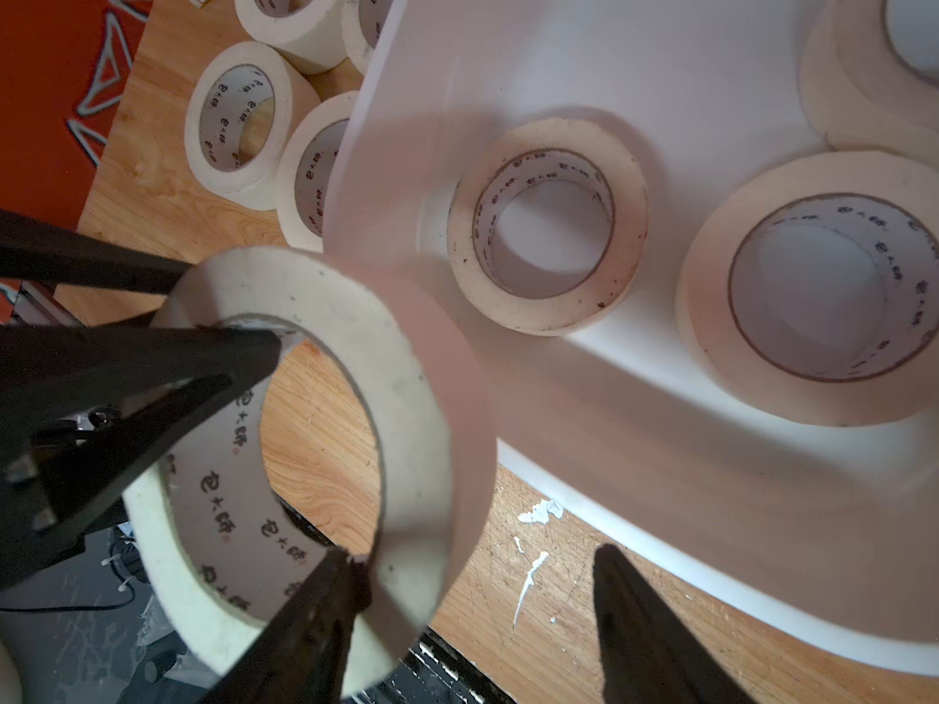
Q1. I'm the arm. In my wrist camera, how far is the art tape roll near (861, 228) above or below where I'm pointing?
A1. From the hand camera's perspective, the art tape roll near (861, 228) is offset from the gripper centerline by 0.048 m up.

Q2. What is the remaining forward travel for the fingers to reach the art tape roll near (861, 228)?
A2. The forward distance from the fingertips along the tool axis to the art tape roll near (861, 228) is 0.136 m.

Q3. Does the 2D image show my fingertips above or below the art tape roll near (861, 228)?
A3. The fingertips appear below the art tape roll near (861, 228) in the 2D image.

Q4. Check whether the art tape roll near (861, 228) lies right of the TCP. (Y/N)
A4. Y.

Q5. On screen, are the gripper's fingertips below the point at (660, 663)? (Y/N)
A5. N.

